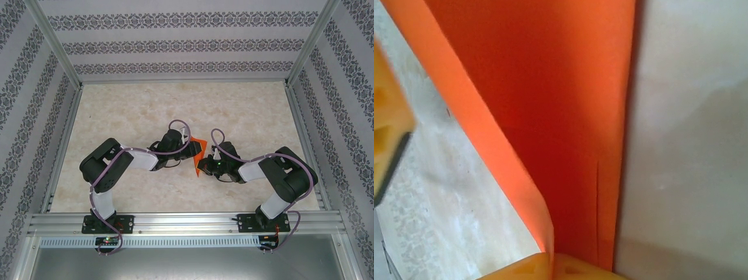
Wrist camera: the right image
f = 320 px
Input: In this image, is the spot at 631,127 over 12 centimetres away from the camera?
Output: Nope.
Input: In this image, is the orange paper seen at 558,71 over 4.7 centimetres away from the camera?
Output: Yep.
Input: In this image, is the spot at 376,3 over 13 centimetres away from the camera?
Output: Yep.
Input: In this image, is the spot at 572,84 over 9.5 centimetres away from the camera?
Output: Nope.
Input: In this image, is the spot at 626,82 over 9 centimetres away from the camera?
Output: Nope.
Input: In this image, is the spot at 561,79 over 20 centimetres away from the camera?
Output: Nope.
